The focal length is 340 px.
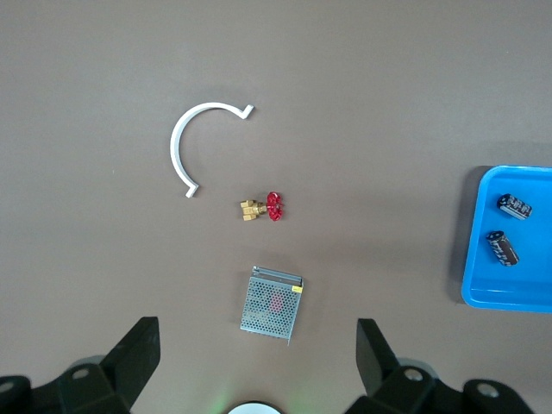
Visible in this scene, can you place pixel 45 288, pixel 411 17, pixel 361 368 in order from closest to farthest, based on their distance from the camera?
pixel 361 368, pixel 411 17, pixel 45 288

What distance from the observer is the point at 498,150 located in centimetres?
58.7

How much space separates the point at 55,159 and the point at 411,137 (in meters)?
0.657

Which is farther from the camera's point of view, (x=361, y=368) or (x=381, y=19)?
(x=381, y=19)

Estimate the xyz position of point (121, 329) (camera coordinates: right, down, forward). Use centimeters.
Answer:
(-32.5, 24.4, 68.5)

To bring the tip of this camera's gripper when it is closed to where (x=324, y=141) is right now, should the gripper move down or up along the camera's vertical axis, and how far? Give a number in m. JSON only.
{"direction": "up", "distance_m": 0.187}

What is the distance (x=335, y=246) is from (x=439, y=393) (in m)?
0.537

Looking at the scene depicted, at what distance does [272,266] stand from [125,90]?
421mm

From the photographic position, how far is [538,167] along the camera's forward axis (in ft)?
1.842

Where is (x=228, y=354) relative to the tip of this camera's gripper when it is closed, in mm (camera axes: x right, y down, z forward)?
(-93, 236, 523)

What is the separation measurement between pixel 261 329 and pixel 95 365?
557mm

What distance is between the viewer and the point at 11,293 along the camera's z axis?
2.229 feet

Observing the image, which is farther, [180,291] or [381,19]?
[180,291]

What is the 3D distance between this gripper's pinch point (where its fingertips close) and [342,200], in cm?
47.7

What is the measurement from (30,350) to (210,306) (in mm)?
405

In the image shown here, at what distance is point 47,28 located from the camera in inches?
22.84

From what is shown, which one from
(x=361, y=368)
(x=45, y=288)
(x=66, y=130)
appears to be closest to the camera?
(x=361, y=368)

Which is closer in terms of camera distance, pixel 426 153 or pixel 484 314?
pixel 426 153

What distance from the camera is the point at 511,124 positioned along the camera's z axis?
0.578m

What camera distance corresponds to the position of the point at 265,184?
61.7cm

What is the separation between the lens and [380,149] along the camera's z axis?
59.6 cm

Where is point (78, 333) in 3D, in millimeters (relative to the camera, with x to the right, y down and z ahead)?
(-417, 256, 691)

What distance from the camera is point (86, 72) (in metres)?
0.591

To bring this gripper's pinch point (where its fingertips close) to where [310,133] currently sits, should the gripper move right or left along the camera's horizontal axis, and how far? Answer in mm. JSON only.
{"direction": "right", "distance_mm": 66}

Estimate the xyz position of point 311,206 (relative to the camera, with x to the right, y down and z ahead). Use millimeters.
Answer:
(61, -8, 621)

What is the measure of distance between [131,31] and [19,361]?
2.339ft

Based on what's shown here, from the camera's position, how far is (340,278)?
646mm
